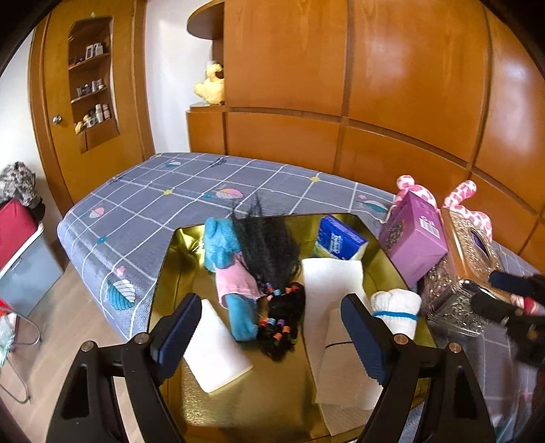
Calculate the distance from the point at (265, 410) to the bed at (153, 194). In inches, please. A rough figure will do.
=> 20in
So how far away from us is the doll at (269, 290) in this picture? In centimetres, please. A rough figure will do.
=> 23cm
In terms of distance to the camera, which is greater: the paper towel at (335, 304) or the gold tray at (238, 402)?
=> The paper towel
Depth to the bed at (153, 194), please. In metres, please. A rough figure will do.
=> 0.47m
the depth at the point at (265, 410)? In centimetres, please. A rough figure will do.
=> 15cm
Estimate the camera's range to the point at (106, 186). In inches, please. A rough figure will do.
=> 21in
